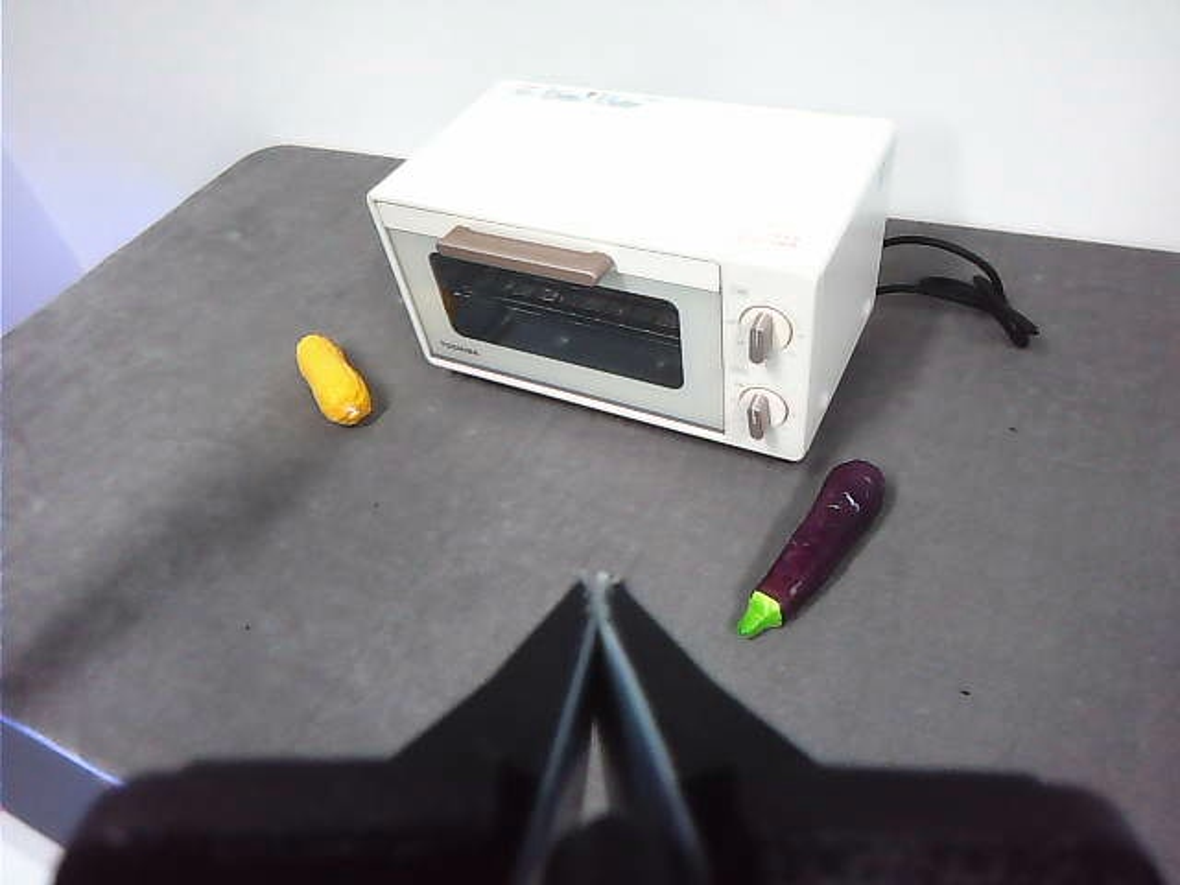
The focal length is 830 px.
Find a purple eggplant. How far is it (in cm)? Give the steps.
Pixel: (850, 498)
Edges: (789, 538), (834, 567)
Apparent span = sqrt((834 - 789)^2 + (567 - 538)^2) = 54 px
Physical span ≈ 3.7 cm
Distance from the camera = focal length * physical span / apparent span = 830 * 3.7 / 54 = 56.9 cm
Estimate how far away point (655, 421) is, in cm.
68.9
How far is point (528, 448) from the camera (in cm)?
71.8
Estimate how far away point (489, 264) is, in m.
0.608
